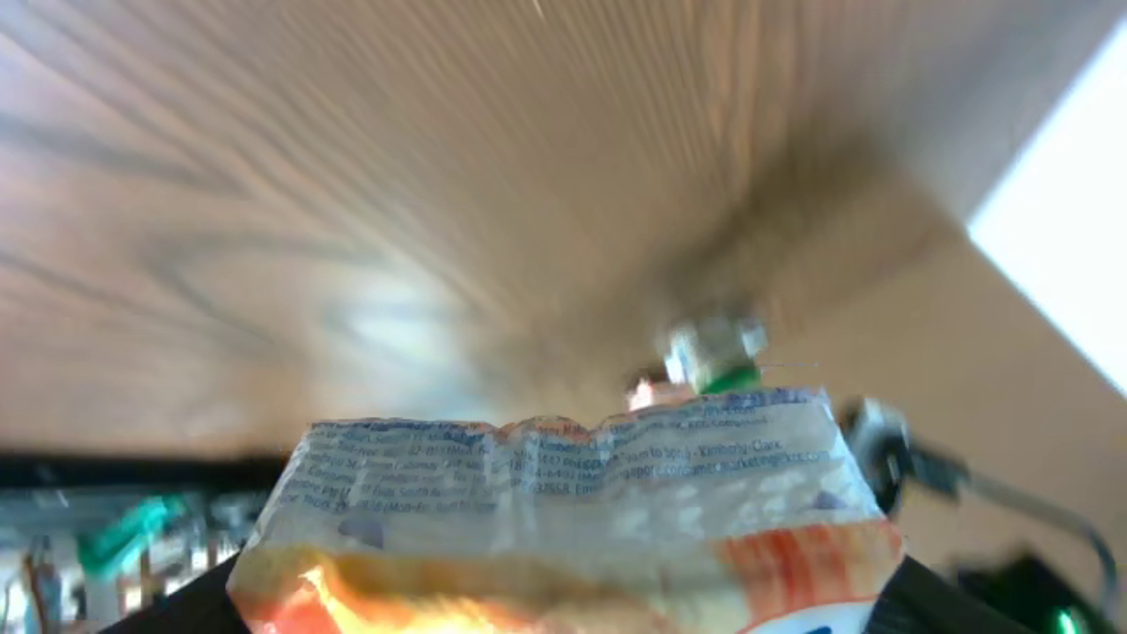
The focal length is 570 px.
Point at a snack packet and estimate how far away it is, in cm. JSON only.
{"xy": [675, 520], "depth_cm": 6.6}
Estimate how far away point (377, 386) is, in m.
0.407
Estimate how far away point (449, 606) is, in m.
0.061
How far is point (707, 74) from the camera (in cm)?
27.8
